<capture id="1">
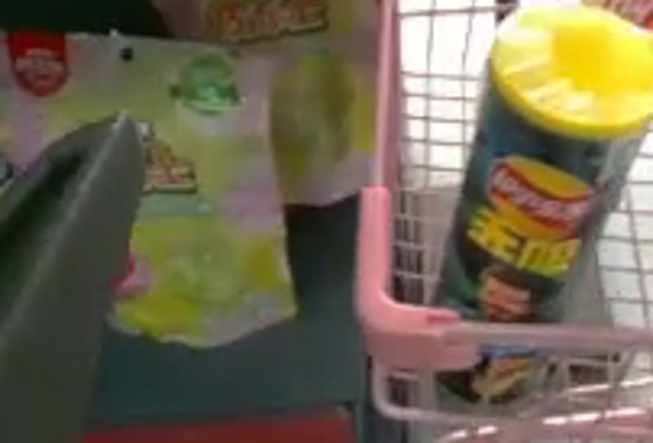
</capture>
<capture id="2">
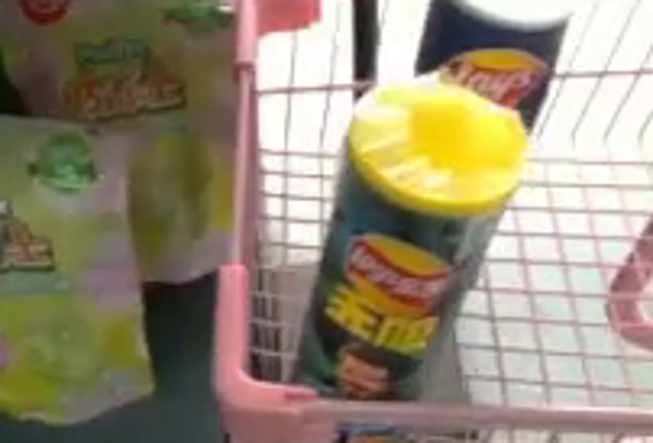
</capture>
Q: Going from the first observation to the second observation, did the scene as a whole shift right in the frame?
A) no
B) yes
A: A)
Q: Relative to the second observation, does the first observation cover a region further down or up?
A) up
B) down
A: B)
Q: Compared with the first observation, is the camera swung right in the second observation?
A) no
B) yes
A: B)
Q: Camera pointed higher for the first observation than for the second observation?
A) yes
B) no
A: B)
